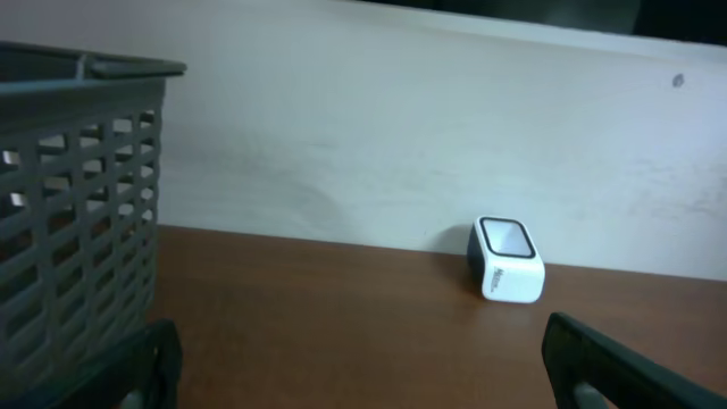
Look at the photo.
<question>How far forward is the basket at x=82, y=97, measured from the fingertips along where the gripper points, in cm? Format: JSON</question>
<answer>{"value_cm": 14.4}</answer>
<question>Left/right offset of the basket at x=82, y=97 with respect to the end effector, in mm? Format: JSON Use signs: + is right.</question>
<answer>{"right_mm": -162}</answer>
